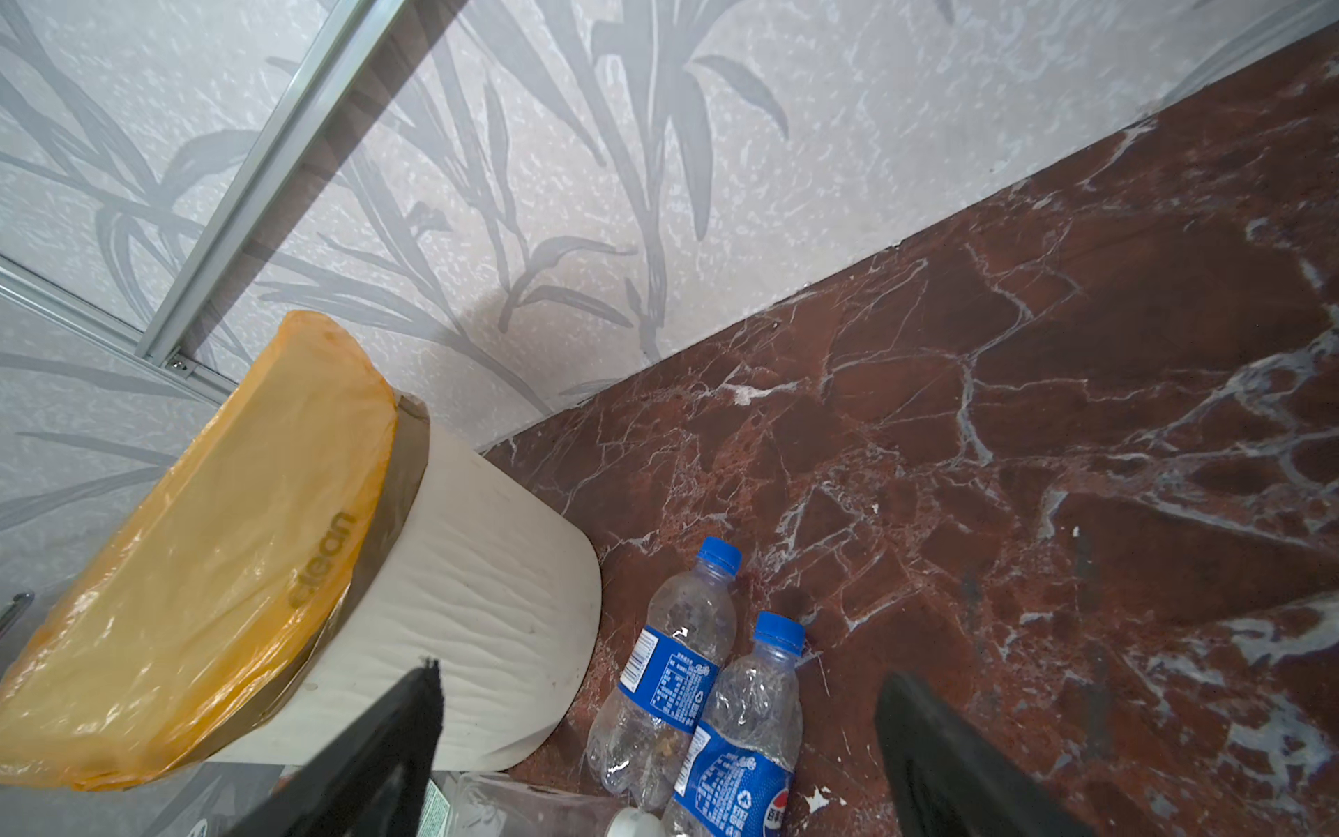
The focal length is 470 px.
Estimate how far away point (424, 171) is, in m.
0.458
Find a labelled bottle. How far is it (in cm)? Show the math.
Position in the image: (644, 725)
Opposite edges: (631, 653), (711, 686)
Span in the image = √((711 − 631)² + (686 − 653)²) = 87 px
True span ≈ 5.4 cm
Distance = focal length × true span / span in the image = 470 × 5.4 / 87 = 29.2 cm
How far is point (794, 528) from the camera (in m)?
0.351
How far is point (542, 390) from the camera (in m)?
0.678
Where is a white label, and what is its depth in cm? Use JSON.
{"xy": [634, 669], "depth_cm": 30.5}
